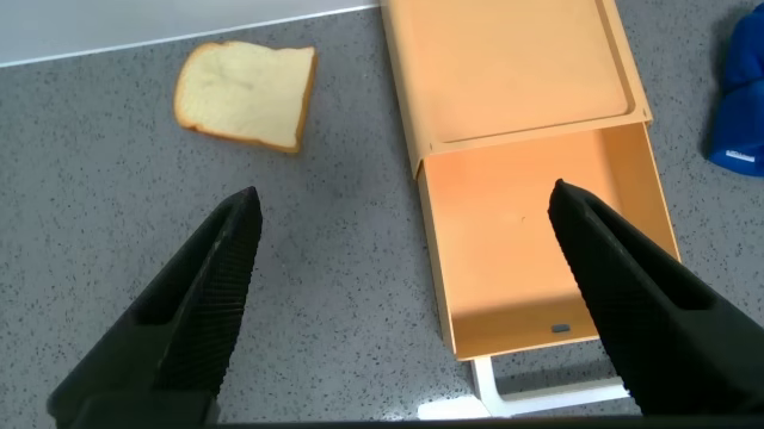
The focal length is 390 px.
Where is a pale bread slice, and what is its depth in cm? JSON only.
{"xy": [245, 81], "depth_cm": 39.0}
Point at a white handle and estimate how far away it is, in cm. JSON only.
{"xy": [505, 405], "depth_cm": 31.6}
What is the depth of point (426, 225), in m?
0.356
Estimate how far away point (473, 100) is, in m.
0.324
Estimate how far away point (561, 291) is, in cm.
36.4
